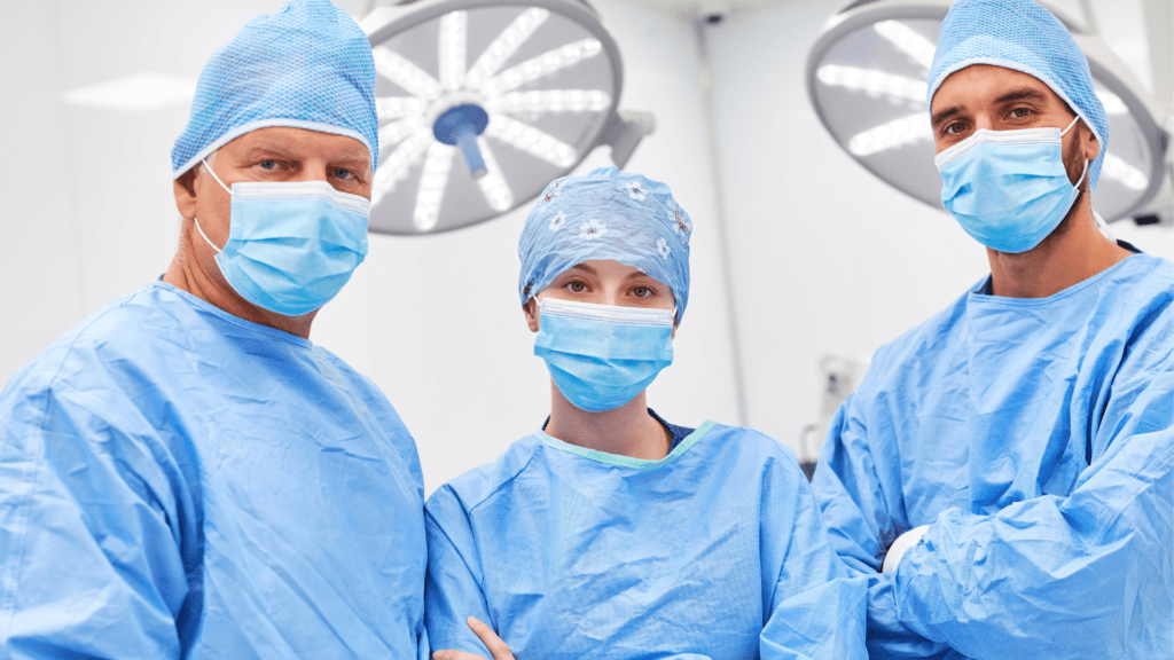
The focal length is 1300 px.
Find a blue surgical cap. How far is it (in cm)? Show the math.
Position in the image: (605, 232)
Edges: (522, 232), (691, 232)
Apparent span = 691 - 522 = 169 px
Physical span ≈ 18.1 cm
Distance = focal length * physical span / apparent span = 1300 * 18.1 / 169 = 139.2 cm
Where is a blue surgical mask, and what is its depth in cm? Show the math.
Position in the image: (291, 243)
Edges: (216, 253), (367, 233)
Apparent span = sqrt((367 - 216)^2 + (253 - 233)^2) = 152 px
Physical span ≈ 14.3 cm
Distance = focal length * physical span / apparent span = 1300 * 14.3 / 152 = 122.3 cm
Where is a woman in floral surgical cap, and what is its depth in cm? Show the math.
Position in the image: (626, 478)
Edges: (563, 179), (668, 654)
Apparent span = sqrt((668 - 563)^2 + (654 - 179)^2) = 486 px
Physical span ≈ 49.8 cm
Distance = focal length * physical span / apparent span = 1300 * 49.8 / 486 = 133.2 cm
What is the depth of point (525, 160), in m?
1.811
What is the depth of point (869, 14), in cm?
156.4
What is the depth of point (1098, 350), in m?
1.320
